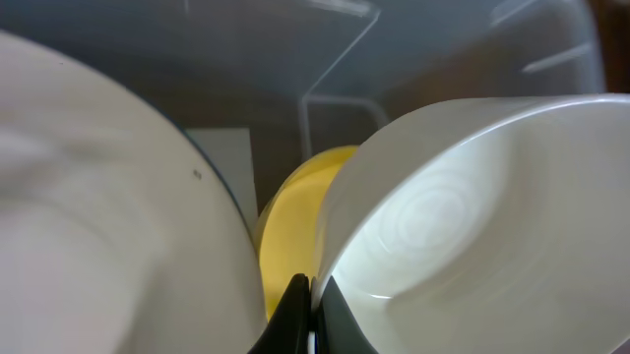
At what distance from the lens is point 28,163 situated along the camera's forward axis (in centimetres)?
12.6

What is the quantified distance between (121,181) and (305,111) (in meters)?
0.131

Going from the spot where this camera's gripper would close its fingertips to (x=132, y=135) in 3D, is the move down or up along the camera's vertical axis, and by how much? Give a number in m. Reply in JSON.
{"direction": "up", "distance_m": 0.050}

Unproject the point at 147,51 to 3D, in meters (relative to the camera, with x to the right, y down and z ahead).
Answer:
(-0.099, -0.074, 0.186)

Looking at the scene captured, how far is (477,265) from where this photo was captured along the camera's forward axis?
143 millimetres

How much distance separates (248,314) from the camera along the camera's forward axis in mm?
128

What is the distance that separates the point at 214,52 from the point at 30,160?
0.387 feet

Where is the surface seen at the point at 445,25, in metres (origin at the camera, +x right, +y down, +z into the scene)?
(0.068, -0.080, 0.167)

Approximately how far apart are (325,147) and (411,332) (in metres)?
0.137

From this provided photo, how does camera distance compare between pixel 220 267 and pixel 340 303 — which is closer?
pixel 340 303

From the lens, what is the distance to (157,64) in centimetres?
18.8

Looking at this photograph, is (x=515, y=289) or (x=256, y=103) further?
(x=256, y=103)

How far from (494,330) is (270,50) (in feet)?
0.641

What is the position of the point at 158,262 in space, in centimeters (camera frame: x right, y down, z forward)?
(-7.2, 3.9, 14.5)

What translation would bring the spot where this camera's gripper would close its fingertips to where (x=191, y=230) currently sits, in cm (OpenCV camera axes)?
(-5.3, -1.1, 4.3)

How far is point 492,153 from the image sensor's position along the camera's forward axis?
0.404ft

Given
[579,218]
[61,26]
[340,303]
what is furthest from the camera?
[61,26]

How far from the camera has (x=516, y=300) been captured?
5.33 inches

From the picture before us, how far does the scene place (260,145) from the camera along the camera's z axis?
21.1cm

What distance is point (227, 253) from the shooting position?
13.2cm

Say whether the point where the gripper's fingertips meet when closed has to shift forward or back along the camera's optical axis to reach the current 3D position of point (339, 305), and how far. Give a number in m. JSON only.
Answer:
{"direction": "back", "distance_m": 0.023}

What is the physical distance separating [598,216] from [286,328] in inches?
4.88

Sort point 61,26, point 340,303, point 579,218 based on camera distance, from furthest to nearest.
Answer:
1. point 61,26
2. point 579,218
3. point 340,303

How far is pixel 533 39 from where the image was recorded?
0.163 meters

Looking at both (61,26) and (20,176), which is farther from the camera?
(61,26)

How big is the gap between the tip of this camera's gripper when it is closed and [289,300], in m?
0.021

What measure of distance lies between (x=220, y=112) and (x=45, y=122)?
0.095 m
